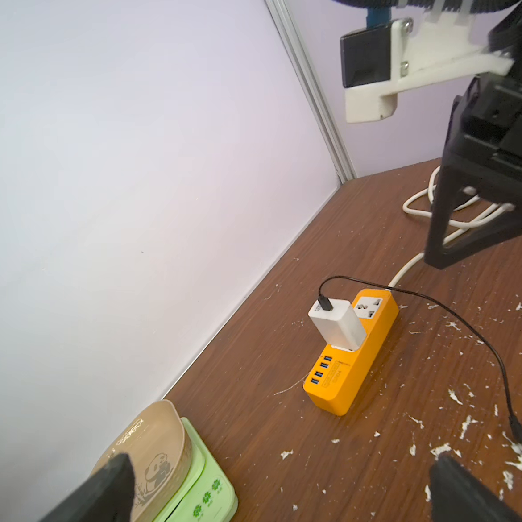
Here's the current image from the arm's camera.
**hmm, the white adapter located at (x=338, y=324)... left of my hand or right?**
right

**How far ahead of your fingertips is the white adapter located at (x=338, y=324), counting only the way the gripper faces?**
8.6in

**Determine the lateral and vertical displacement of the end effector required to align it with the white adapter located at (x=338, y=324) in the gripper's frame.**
2.6in to the right, then 3.7in down

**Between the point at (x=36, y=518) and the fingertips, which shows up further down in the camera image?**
the point at (x=36, y=518)

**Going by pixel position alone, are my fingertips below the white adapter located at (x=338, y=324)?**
yes

